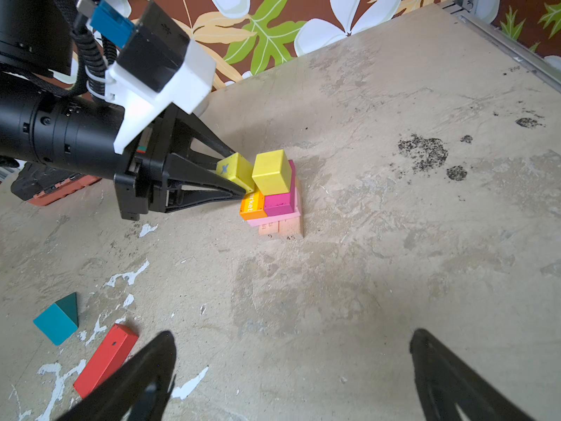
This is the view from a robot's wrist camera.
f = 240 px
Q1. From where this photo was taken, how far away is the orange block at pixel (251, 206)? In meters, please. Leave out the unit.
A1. 0.253

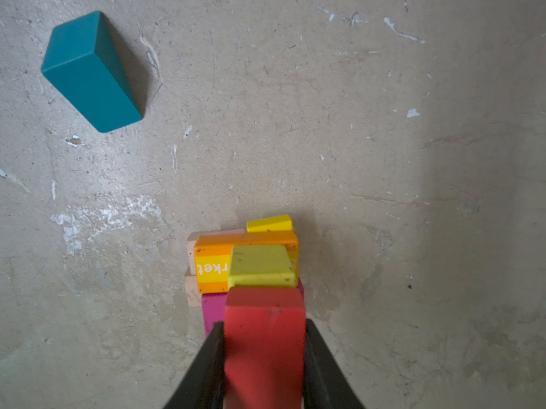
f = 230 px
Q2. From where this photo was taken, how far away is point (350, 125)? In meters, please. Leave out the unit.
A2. 0.159

